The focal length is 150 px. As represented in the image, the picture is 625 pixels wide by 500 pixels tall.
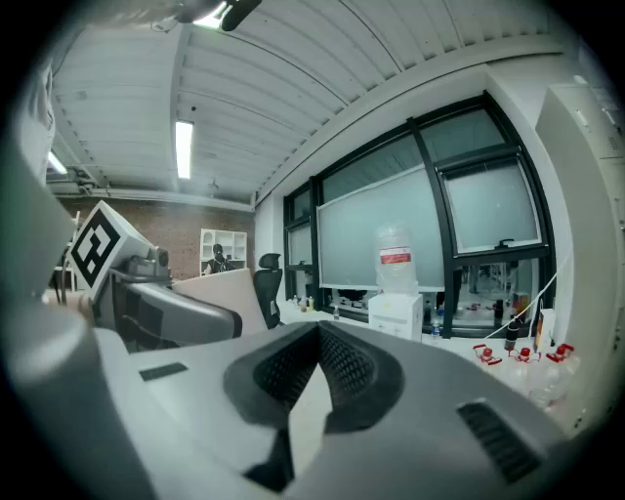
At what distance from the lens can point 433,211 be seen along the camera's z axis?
1.127 meters

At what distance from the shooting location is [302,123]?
1.586m

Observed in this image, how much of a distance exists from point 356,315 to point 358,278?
0.467m

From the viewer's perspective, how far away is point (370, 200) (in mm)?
1620

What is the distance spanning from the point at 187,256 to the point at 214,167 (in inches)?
72.92

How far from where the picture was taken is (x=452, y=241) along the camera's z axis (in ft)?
3.153

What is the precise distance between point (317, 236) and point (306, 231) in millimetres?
344

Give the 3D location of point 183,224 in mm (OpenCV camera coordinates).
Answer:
(-2800, -561, 2481)

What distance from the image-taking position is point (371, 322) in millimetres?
917

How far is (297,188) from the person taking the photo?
2.725 m

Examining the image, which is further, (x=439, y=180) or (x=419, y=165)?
(x=419, y=165)

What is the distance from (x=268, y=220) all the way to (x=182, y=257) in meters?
1.988

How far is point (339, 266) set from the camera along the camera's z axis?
193.8 cm

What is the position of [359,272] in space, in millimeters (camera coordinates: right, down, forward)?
(525, 266, 1707)

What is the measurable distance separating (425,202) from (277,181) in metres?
2.341

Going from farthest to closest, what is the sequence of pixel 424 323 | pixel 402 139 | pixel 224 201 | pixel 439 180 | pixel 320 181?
pixel 224 201 > pixel 320 181 > pixel 402 139 > pixel 424 323 > pixel 439 180

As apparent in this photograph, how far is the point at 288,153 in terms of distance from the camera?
2.131m

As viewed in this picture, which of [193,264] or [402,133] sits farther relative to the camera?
[193,264]

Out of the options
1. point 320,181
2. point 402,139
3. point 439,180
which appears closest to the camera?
point 439,180

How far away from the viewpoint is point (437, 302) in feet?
3.914

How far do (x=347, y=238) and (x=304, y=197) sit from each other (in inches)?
52.17

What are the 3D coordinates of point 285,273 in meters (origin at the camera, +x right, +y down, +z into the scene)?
(-0.578, 0.449, 2.788)

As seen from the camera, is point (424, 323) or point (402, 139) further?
point (402, 139)
